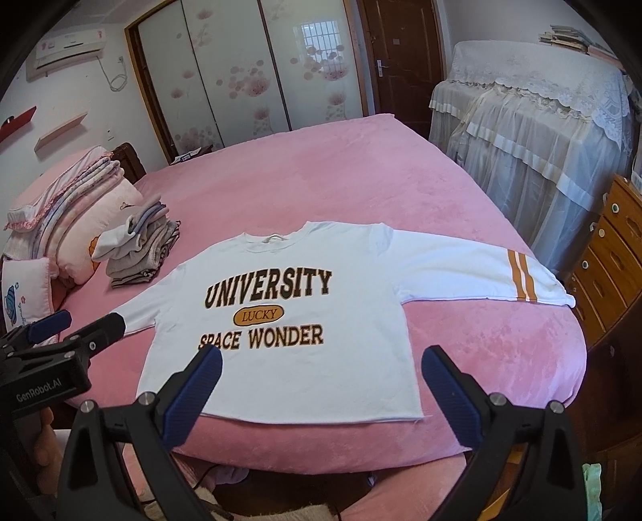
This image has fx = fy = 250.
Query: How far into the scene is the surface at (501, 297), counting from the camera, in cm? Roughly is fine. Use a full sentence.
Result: Measured from the camera, the surface at (501, 297) is 35 centimetres away.
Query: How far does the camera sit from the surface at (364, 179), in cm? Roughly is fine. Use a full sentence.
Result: The surface at (364, 179) sits 71 centimetres from the camera.
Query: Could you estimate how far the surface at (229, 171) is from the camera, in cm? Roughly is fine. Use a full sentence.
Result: Relative to the camera, the surface at (229, 171) sits at a depth of 107 centimetres.
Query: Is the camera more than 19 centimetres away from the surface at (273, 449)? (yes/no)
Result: yes
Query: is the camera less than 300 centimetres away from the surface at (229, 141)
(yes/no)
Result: yes
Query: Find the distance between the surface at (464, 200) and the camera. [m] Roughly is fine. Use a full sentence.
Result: Measured from the camera, the surface at (464, 200) is 0.56 metres away.
